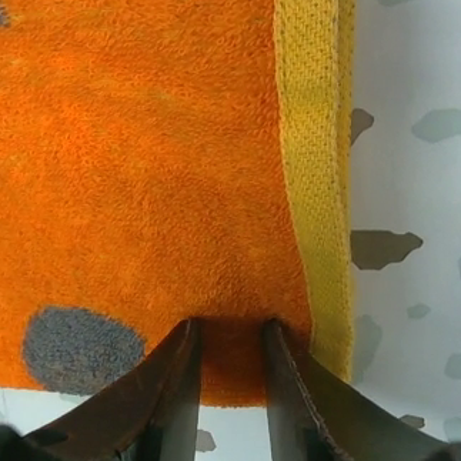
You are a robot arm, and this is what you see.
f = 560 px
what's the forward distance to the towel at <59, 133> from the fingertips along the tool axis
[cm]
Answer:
~2.7 centimetres
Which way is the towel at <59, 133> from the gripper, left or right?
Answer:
left
